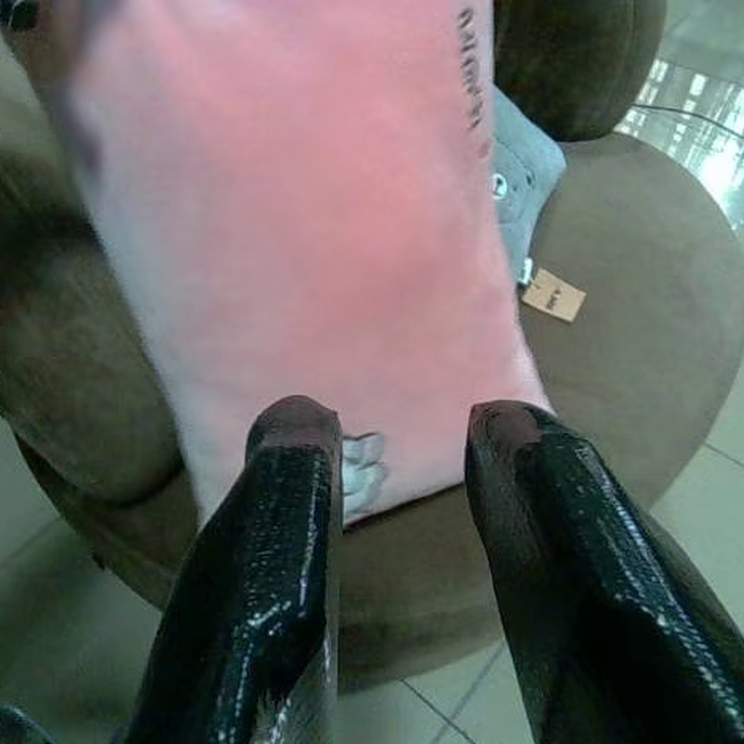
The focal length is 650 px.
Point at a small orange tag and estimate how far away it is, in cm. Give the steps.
Location: (552, 295)
Edge pixels: (529, 284), (579, 309)
Apparent size = √((579 - 529)² + (309 - 284)²) = 56 px
Physical size ≈ 4.7 cm
Depth = focal length × physical size / apparent size = 650 × 4.7 / 56 = 54.6 cm
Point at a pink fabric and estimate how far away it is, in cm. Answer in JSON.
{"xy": [285, 184], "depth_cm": 31.0}
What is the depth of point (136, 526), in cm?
48.7
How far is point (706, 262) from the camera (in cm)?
60.8
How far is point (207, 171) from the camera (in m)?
0.30
